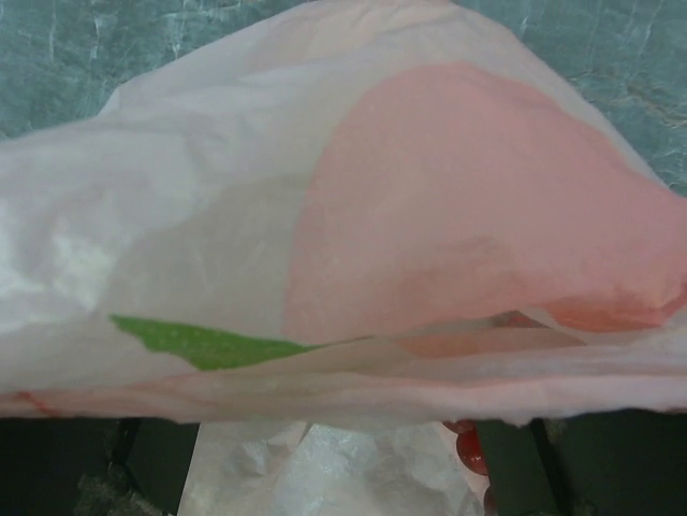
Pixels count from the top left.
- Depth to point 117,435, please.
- ~3.2in.
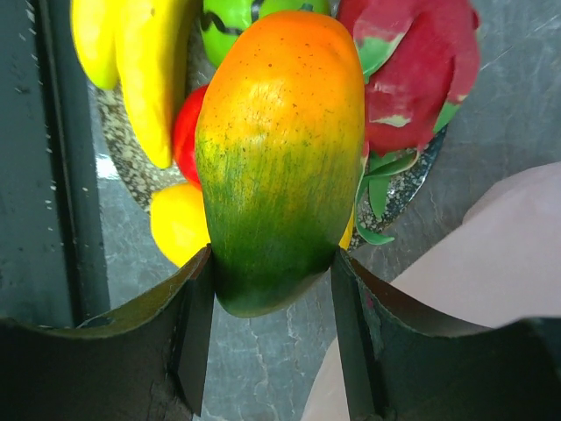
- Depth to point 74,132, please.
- ~11.7in.
